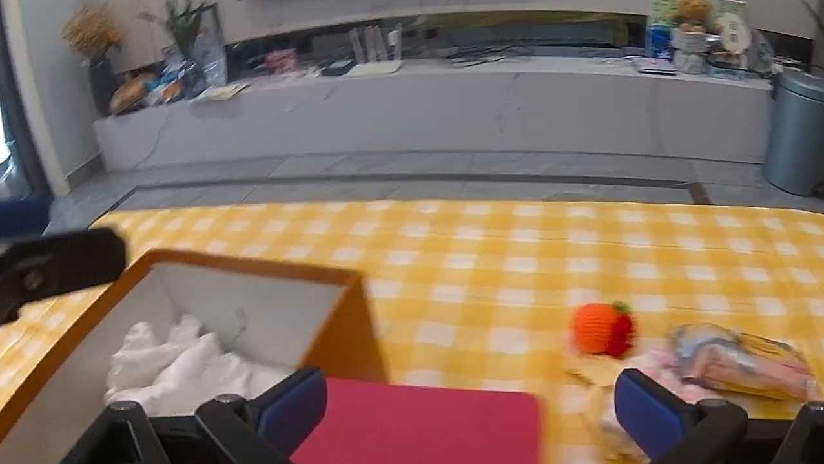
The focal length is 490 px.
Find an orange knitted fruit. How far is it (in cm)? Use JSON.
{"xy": [603, 330], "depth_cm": 34.8}
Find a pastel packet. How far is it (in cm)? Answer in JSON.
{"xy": [745, 362], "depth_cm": 28.8}
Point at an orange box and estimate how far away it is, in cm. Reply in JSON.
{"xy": [345, 333], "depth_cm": 26.8}
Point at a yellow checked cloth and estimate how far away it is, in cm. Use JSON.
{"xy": [609, 243], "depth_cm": 48.7}
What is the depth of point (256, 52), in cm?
184.0
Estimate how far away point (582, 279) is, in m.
0.440
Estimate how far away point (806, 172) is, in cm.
130.3
